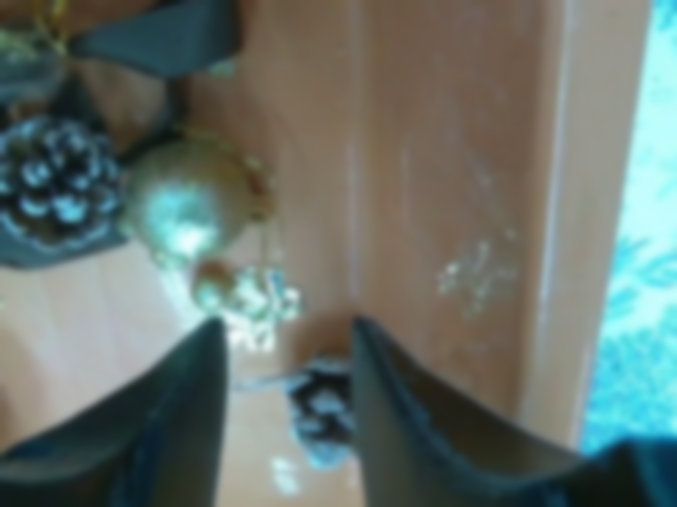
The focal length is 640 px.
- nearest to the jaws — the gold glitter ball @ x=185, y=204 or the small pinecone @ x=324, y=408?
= gold glitter ball
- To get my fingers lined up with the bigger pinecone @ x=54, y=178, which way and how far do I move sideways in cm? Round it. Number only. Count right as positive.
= -7
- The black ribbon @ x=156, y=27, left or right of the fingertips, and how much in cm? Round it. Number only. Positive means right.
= -4
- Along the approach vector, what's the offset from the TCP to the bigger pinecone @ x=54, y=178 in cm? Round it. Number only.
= 6
